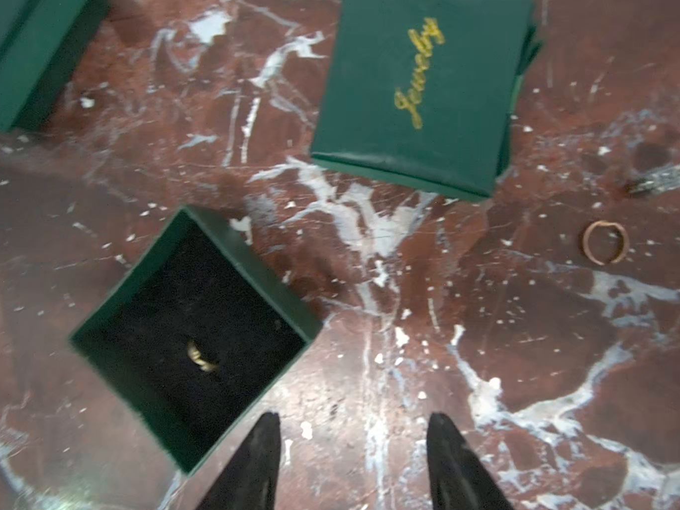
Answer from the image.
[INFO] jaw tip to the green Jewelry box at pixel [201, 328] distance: 0.103 m
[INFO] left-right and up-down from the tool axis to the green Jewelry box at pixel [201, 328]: 0.075 m left, 0.025 m down
